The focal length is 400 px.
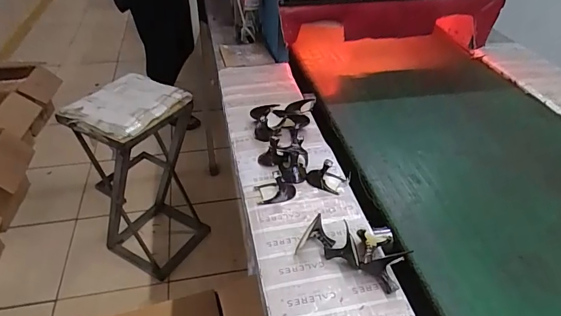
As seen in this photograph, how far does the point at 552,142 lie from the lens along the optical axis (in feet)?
2.996

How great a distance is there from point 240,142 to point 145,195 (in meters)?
1.143

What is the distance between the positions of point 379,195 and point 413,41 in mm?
652

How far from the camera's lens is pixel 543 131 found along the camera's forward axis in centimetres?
94.0

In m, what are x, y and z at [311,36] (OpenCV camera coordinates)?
(0.087, -0.349, 1.161)

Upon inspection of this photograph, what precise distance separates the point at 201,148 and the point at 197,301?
1.116 meters

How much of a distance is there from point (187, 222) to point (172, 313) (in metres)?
0.683

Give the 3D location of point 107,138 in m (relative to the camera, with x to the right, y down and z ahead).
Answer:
(-0.503, -0.055, 1.175)

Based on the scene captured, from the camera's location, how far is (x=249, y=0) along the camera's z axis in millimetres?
1274

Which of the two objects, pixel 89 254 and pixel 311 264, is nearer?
pixel 311 264

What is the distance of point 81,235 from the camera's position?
66.11 inches

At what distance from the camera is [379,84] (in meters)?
1.144

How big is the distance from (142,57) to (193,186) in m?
1.237

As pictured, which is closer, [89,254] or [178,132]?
[178,132]

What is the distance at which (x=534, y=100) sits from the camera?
102.6 centimetres

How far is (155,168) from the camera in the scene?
1.860 meters

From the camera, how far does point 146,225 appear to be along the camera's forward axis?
1712mm

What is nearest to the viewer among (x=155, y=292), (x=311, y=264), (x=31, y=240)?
(x=311, y=264)

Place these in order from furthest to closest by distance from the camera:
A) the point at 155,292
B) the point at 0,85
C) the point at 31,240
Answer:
the point at 0,85, the point at 31,240, the point at 155,292

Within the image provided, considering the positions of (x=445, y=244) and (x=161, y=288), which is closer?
(x=445, y=244)

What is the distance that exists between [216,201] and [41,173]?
0.891 metres

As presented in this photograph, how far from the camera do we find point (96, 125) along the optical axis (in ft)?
3.925

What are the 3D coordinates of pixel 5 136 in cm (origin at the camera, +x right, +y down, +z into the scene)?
(-118.5, -9.1, 174.7)
